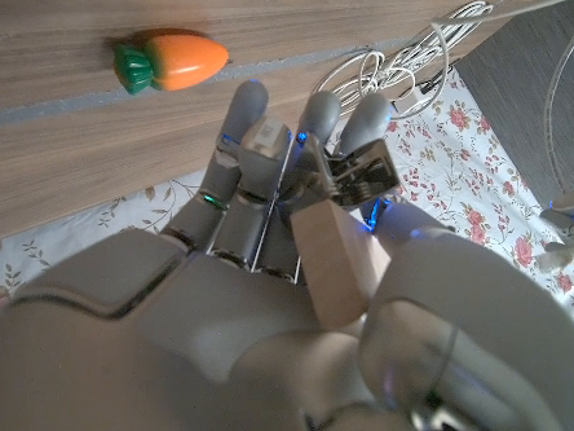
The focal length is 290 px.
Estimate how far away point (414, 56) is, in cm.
54.7
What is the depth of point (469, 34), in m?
0.66
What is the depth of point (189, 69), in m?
0.23
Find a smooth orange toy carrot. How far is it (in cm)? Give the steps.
Position in the image: (177, 60)
Opposite edges: (115, 67), (227, 57)
Size in pixels = sqrt((227 - 115)^2 + (67 - 57)^2) = 112 px
Actual size ≈ 9.0 cm
Depth = focal length * actual size / size in pixels = 290 * 9.0 / 112 = 23.3 cm
